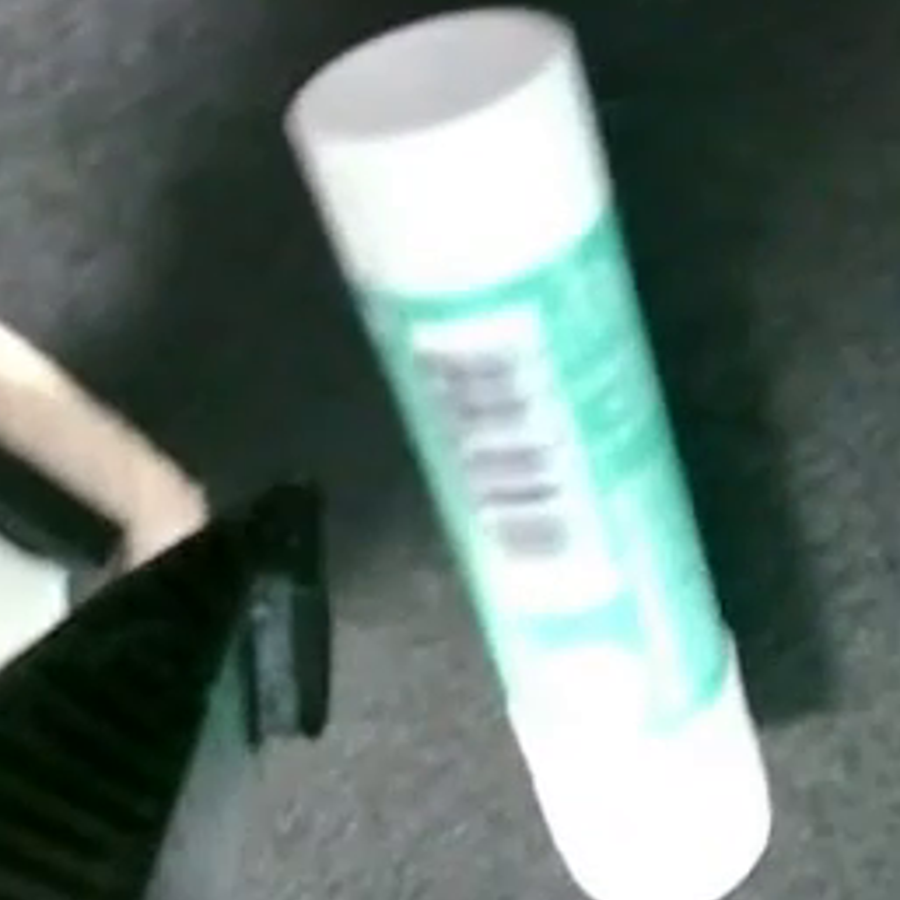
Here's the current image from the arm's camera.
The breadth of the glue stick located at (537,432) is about 0.020 meters.
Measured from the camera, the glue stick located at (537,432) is 0.118 meters away.
